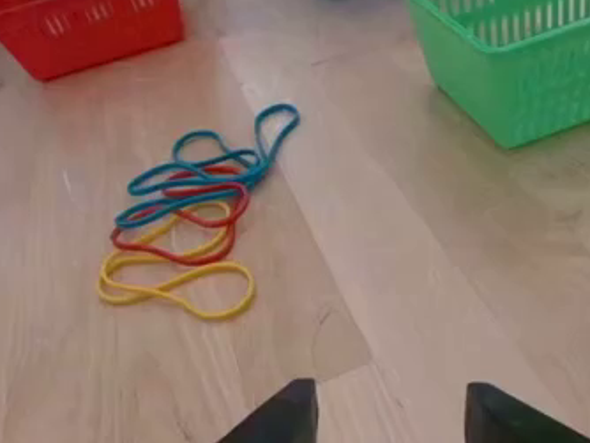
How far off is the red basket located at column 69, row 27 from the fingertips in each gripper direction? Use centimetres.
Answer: Left 21.4 cm, up 10.1 cm, forward 37.2 cm.
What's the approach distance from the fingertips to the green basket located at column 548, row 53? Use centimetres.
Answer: 15.3 cm.
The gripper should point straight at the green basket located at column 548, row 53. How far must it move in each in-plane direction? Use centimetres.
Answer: Right 7.2 cm, up 7.0 cm.
